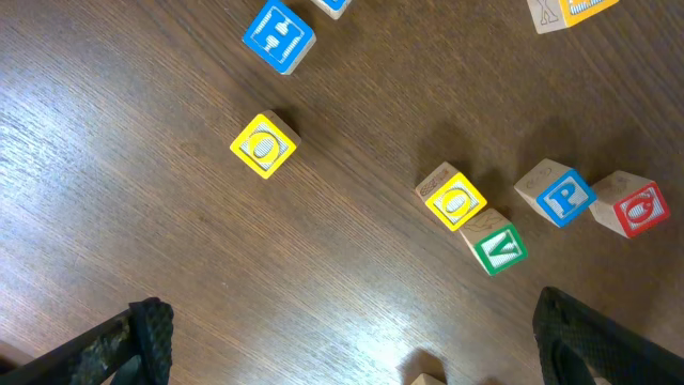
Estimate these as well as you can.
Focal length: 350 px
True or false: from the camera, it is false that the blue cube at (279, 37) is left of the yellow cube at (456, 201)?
false
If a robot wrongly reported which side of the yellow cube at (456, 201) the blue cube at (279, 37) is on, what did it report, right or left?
right
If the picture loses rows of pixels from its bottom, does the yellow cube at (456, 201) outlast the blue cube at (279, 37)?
no
